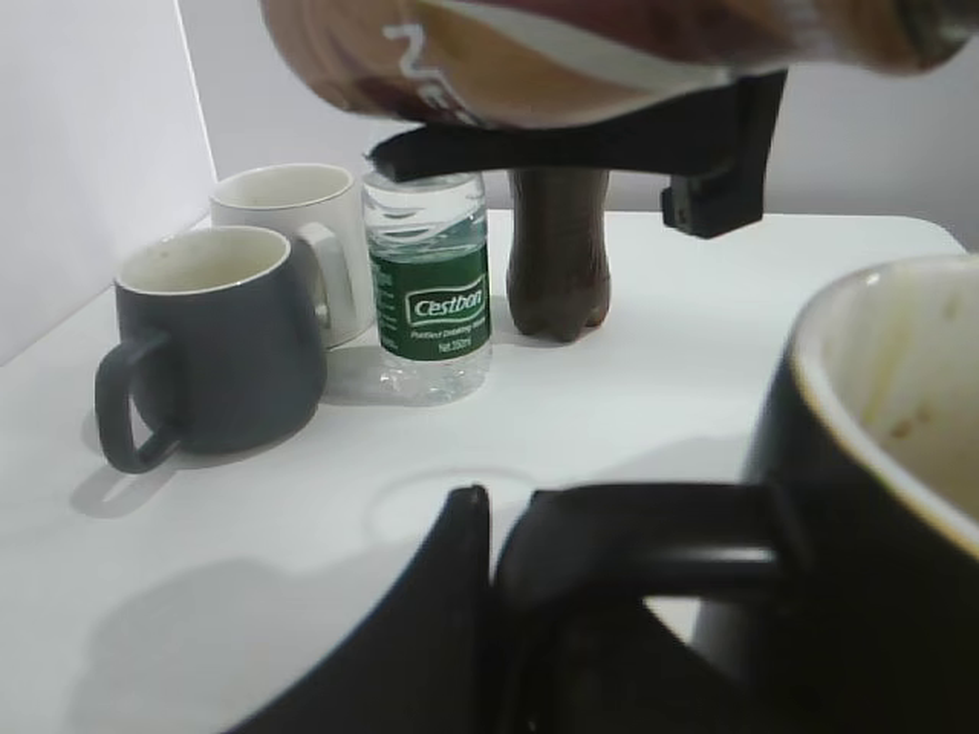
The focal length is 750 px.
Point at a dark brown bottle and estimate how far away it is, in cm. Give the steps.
Position in the image: (559, 253)
Opposite edges: (510, 256), (606, 256)
Size in pixels = 606 - 510 = 96 px
Actual size ≈ 5.4 cm
Depth = focal length × actual size / size in pixels = 750 × 5.4 / 96 = 42.2 cm
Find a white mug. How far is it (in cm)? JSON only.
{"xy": [340, 248], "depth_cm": 39.9}
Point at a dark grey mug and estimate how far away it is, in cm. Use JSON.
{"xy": [207, 344], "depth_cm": 31.5}
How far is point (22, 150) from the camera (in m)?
0.441
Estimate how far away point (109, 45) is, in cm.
51.4
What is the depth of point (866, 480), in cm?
7.1
